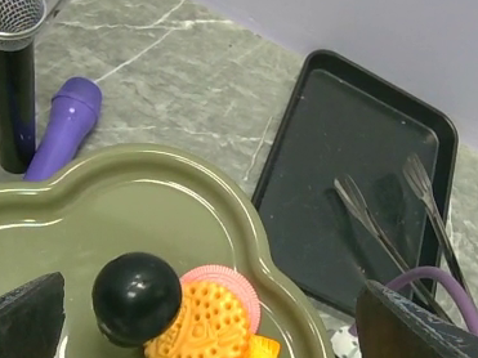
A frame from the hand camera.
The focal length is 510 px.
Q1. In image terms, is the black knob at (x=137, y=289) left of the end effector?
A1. yes

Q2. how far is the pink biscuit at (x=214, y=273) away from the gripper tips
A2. about 9.4 centimeters

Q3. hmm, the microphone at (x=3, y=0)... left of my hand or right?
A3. left

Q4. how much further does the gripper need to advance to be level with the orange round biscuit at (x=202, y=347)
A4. about 1.4 centimeters

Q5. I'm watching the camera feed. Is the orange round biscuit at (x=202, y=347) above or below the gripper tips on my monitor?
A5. below

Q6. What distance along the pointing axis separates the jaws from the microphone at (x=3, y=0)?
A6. about 23.2 centimeters

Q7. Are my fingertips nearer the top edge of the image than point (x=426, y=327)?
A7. yes

